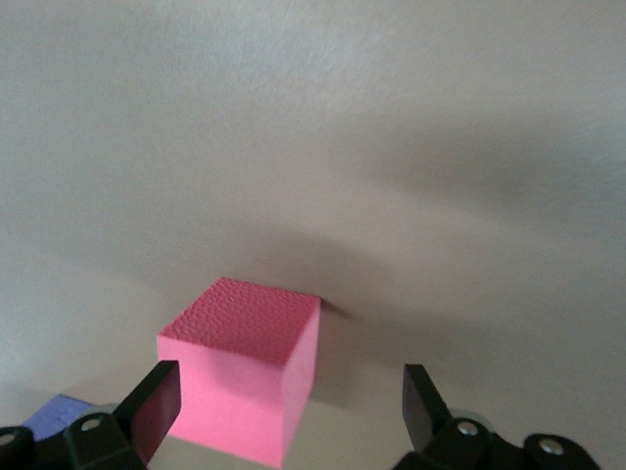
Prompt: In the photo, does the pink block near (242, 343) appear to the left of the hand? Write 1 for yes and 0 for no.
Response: 1

